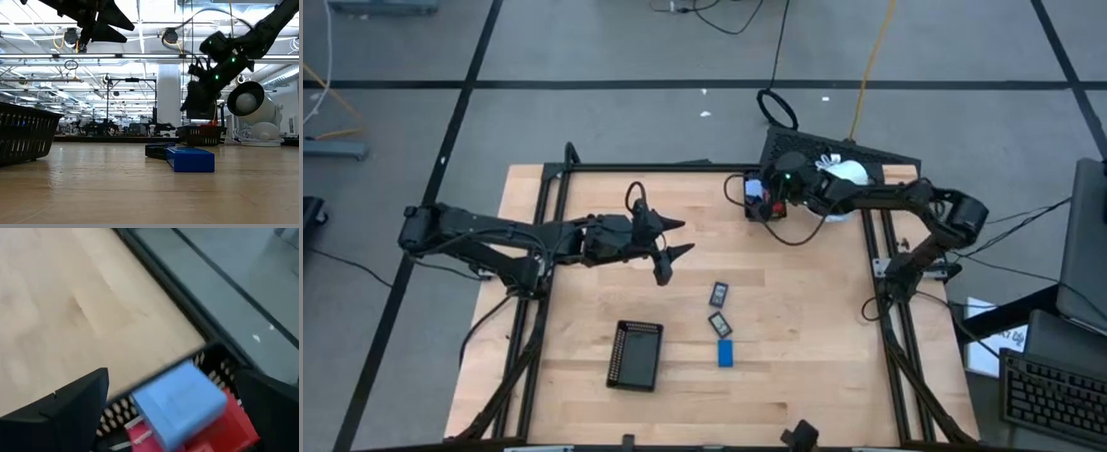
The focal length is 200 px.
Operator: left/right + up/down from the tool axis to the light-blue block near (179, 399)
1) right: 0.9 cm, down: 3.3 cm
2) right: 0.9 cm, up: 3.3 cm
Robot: 1)
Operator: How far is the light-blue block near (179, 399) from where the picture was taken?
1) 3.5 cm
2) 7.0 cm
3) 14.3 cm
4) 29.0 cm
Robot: 3)
